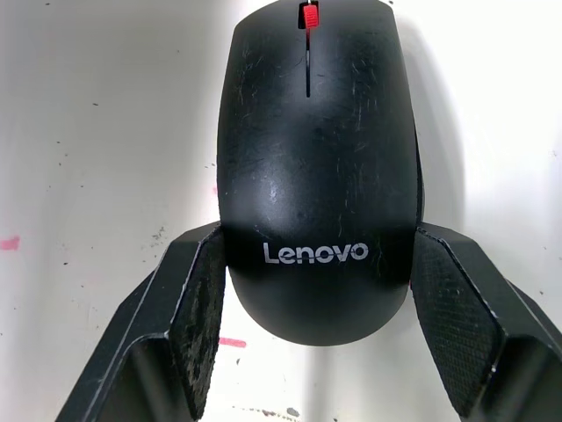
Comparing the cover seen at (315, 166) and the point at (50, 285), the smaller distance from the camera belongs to the cover seen at (315, 166).
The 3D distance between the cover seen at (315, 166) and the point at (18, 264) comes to 4.9 inches.
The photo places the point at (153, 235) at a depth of 5.1 inches.
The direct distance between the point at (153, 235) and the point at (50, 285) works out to 1.8 inches.
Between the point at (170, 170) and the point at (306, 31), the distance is 2.8 inches.
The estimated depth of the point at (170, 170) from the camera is 5.2 inches.
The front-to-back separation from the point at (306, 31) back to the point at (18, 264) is 1.5 inches.
